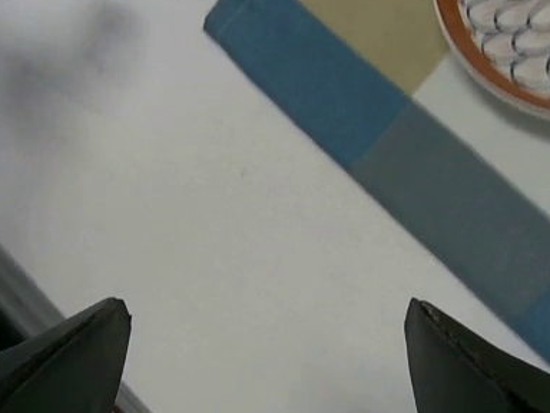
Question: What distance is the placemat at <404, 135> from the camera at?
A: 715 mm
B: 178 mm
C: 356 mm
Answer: C

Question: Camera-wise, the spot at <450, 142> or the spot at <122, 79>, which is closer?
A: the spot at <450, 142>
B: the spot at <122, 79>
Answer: A

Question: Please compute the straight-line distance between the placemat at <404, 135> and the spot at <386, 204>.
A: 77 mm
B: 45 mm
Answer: B

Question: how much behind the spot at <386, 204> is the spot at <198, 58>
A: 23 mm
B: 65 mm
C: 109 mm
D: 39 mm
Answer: C

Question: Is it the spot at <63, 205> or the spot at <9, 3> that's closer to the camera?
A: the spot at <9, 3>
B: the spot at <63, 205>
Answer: B

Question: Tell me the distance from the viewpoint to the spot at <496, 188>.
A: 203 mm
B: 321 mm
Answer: B

